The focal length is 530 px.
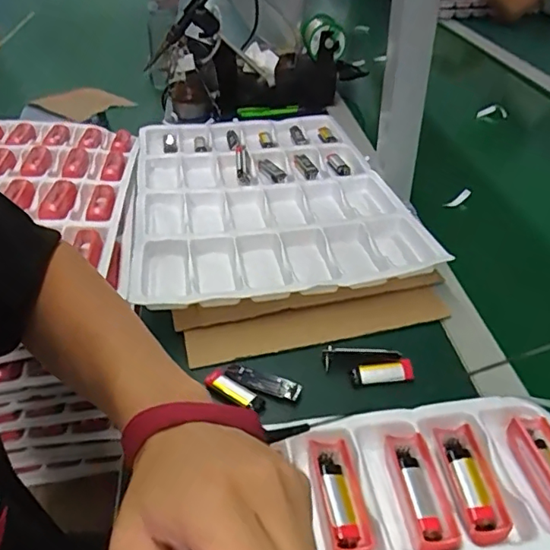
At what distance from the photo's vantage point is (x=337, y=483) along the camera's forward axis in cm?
37.4

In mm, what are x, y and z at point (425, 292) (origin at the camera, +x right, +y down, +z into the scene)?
(155, 18, 551)

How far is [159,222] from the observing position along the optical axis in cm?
63.7

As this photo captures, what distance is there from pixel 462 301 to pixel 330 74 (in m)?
0.564

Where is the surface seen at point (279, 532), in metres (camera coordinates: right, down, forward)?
(0.002, 0.103, 0.214)

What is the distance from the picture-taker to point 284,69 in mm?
963

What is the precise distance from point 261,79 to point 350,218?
403 mm

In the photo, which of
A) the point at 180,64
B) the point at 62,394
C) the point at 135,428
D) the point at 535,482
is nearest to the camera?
the point at 135,428

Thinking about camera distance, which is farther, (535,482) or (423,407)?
(423,407)

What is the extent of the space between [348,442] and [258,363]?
0.119 m

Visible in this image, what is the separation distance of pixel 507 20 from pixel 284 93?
885 mm

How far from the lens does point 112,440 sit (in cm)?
64.1

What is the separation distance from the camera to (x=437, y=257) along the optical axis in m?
0.532

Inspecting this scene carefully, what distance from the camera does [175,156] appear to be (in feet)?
2.484

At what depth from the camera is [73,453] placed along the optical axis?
2.129ft

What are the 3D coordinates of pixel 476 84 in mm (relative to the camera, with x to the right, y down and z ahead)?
(501, -472, 1324)

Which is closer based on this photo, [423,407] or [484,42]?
[423,407]

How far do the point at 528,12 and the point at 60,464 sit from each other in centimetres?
158.4

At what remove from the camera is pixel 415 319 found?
1.730 feet

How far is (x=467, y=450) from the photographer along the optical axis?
1.286ft

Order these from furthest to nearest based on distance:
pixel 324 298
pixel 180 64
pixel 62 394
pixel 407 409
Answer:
pixel 180 64
pixel 62 394
pixel 324 298
pixel 407 409

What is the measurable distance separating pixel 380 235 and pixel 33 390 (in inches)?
16.69

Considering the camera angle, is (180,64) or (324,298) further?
(180,64)
